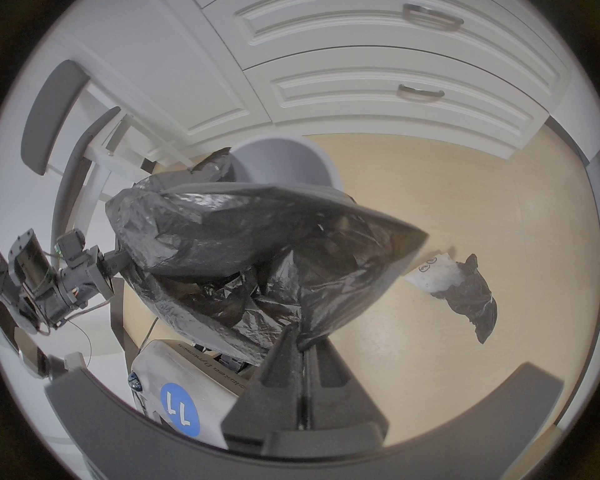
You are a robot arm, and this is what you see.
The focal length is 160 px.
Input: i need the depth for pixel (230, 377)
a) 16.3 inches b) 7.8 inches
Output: b
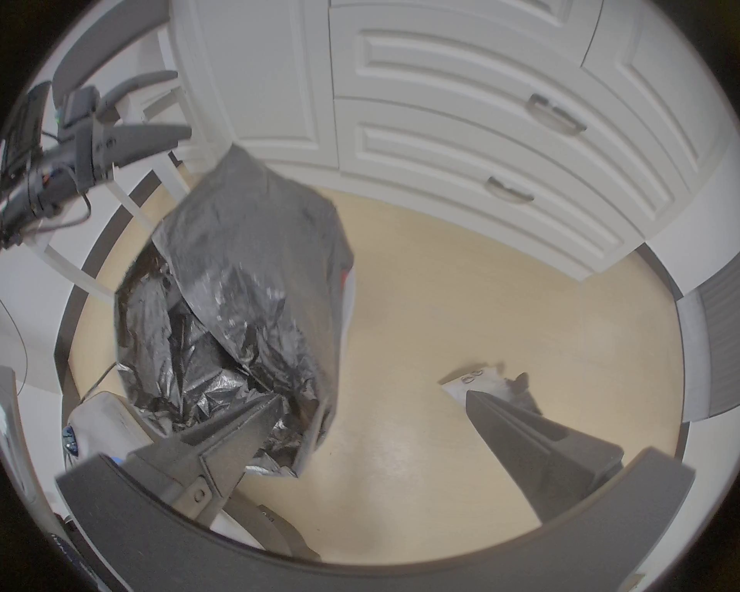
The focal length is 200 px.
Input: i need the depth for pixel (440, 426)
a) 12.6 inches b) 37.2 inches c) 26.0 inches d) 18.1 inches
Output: a
